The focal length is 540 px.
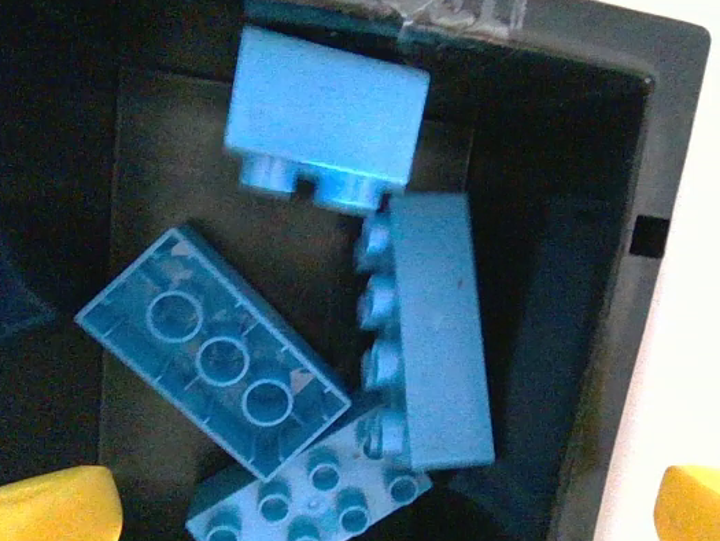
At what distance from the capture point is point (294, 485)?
0.149 m

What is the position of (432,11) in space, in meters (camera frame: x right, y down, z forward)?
(0.011, -0.038, 0.080)

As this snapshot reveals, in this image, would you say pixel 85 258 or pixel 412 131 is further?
pixel 85 258

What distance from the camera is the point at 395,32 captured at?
0.281 ft

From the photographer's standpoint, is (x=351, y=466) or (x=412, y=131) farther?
(x=351, y=466)

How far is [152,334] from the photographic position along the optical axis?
0.448 feet

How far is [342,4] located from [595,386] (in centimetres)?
7.7

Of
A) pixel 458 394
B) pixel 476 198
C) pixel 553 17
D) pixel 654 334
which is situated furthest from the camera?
pixel 654 334

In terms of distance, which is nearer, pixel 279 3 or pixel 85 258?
pixel 279 3

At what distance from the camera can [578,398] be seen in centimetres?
9.8

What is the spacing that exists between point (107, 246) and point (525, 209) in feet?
0.356

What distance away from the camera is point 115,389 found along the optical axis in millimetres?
155

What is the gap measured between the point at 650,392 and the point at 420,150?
0.394 ft

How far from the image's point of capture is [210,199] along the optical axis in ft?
0.491

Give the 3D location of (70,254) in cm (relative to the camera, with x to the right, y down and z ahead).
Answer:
(-6.7, -0.4, 12.7)

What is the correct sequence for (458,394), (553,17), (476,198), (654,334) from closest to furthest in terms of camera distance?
(553,17)
(458,394)
(476,198)
(654,334)

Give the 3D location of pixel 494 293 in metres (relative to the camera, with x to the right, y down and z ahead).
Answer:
(0.034, 0.006, 0.135)

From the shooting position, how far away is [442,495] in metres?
0.155

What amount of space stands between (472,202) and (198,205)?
7.6 centimetres

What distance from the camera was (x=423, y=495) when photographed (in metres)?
0.169

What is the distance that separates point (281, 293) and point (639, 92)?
104 mm

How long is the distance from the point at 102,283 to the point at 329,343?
0.064 metres

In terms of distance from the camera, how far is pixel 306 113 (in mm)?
90
